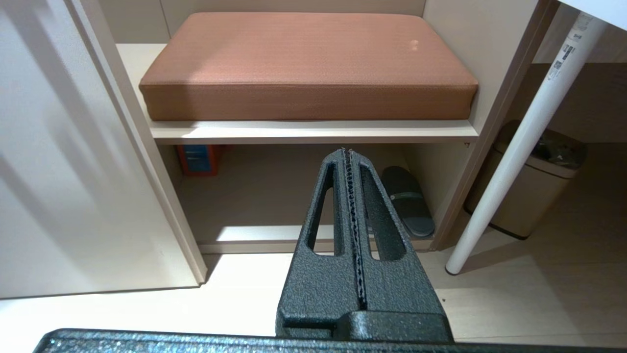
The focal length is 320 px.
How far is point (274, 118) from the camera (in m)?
0.673
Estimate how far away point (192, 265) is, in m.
0.785
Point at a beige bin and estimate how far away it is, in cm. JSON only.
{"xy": [558, 156], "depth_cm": 79.6}
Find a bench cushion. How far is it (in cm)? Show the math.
Position in the image: (249, 65)
Opposite edges: (150, 66), (463, 65)
Apparent span = sqrt((463 - 150)^2 + (66 - 65)^2) = 313 px
Actual span ≈ 66.9 cm
Depth = focal length * actual span / apparent span = 320 * 66.9 / 313 = 68.4 cm
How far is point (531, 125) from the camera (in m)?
0.551
